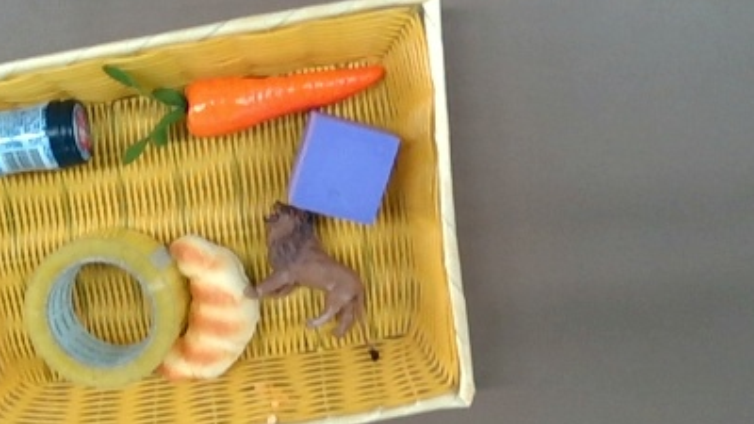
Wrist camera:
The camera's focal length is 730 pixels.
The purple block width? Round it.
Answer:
roughly 0.06 meters
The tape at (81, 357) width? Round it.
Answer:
Maybe 0.12 meters.
